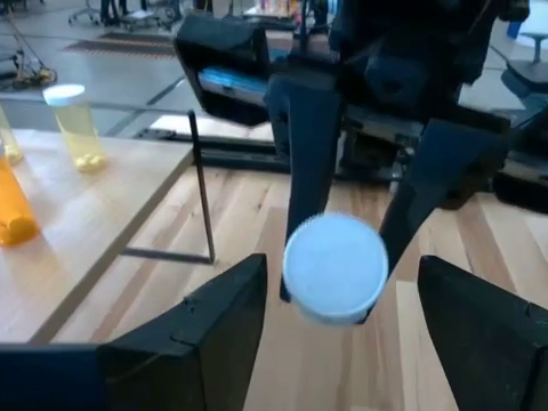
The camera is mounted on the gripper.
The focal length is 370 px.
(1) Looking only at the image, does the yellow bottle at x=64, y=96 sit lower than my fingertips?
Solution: No
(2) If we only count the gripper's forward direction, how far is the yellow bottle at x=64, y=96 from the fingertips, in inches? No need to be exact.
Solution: About 7 inches
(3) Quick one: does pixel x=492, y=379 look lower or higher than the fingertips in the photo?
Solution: Lower
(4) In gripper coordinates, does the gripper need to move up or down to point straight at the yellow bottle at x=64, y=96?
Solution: Up
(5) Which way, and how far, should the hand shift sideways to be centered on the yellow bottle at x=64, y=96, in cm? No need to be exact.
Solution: 19 centimetres to the left
